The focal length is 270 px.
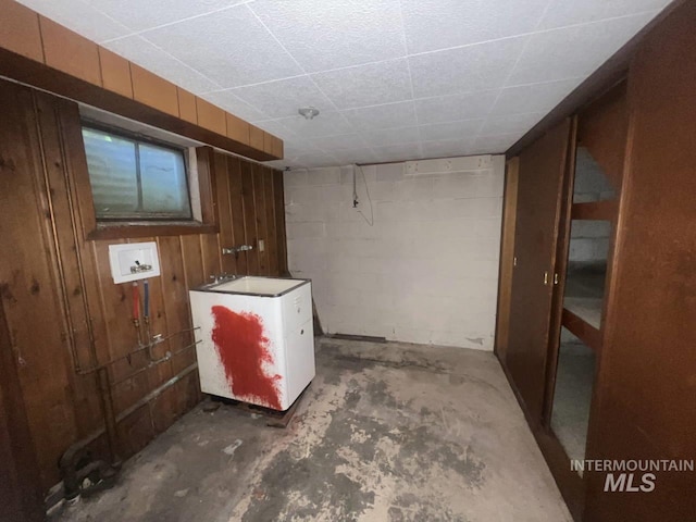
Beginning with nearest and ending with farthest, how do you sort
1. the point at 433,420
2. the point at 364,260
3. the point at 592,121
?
1. the point at 592,121
2. the point at 433,420
3. the point at 364,260

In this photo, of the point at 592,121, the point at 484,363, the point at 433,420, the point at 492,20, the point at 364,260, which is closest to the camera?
the point at 492,20

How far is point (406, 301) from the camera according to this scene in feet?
11.1

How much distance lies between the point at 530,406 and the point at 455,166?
2.33 meters

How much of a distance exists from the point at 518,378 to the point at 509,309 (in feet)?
2.27

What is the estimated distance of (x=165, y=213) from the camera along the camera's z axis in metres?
2.19

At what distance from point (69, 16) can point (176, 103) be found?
531mm

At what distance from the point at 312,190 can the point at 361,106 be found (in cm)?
189

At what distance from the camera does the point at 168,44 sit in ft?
3.56

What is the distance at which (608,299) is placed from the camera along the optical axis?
3.65 ft

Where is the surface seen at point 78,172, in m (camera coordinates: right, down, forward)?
(-1.46, -0.48, 1.48)

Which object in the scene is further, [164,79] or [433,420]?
[433,420]

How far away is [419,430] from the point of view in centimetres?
196

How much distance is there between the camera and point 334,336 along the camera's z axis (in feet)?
12.0

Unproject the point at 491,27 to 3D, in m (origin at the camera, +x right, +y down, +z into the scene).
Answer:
(0.52, -0.86, 1.00)

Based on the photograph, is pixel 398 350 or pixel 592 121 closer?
pixel 592 121

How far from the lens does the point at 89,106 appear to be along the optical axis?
1458 millimetres

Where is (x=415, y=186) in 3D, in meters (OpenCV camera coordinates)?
(0.78, -0.86, 3.14)

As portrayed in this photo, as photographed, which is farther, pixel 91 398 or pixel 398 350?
pixel 398 350

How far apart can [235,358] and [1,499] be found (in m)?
1.15

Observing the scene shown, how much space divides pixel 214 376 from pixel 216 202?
4.87 ft

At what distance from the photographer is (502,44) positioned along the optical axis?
109 cm

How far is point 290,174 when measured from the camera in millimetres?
3514
